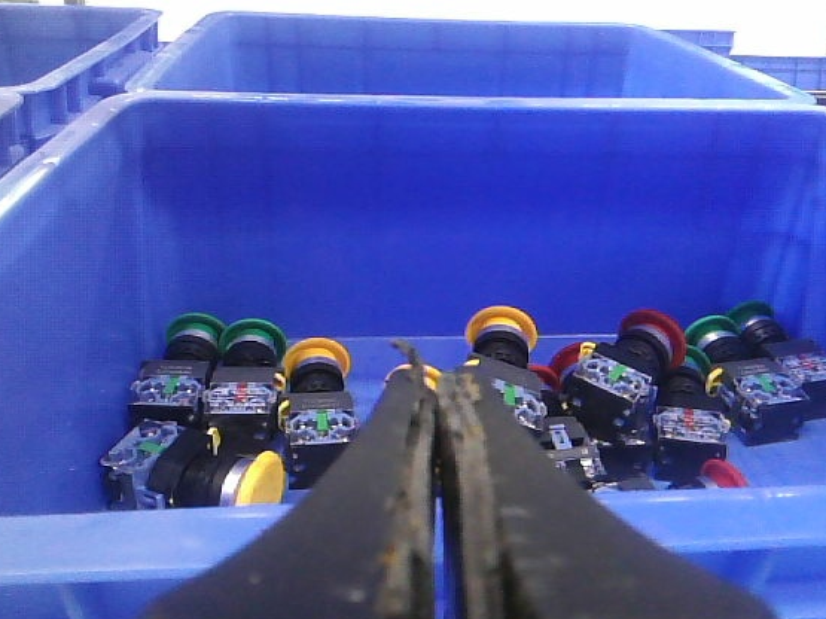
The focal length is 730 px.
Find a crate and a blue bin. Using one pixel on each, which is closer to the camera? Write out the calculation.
Crate: pixel (234, 51), depth ≈ 70.1 cm
Blue bin: pixel (360, 219), depth ≈ 43.7 cm
Comparison: 43.7 < 70.1
Closer: blue bin
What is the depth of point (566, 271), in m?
0.466
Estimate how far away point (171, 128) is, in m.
0.401
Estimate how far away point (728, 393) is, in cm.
41.2
